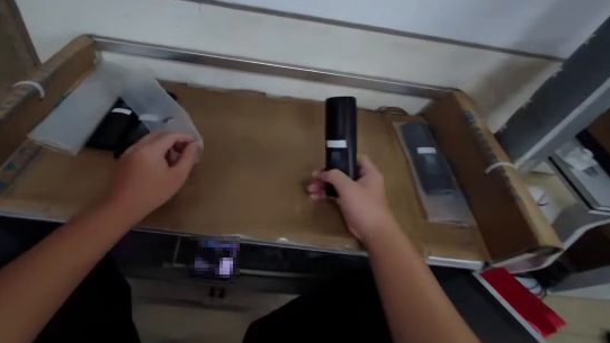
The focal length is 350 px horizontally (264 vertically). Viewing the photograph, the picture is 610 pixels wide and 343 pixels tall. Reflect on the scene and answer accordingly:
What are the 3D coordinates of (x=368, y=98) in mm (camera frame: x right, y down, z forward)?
(113, -176, 637)

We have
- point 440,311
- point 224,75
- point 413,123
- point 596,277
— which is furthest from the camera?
point 596,277

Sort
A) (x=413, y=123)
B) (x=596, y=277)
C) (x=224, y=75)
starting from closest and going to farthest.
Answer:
(x=224, y=75)
(x=413, y=123)
(x=596, y=277)

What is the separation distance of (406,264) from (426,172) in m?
0.22

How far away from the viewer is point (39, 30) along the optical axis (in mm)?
460

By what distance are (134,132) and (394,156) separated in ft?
1.31

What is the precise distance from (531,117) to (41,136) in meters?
0.65

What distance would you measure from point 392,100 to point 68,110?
20.64 inches

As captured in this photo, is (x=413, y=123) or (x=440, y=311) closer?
(x=440, y=311)

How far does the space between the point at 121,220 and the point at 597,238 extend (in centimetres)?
158.9

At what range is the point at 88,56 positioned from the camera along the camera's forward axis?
1.534 feet

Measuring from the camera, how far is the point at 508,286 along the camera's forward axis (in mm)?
945

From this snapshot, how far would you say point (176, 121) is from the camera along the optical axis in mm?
466

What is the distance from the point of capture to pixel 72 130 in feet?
1.43

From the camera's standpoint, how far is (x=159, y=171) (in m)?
0.38

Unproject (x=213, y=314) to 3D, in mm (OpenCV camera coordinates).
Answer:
(-228, 441, 951)

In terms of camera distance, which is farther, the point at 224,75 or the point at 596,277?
the point at 596,277

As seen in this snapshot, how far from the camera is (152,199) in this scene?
37.6 cm

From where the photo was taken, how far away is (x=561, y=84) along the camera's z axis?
461mm

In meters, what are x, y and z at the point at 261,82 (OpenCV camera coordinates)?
(-0.074, -0.202, 0.576)

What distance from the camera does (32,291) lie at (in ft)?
0.97

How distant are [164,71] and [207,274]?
18.24 inches
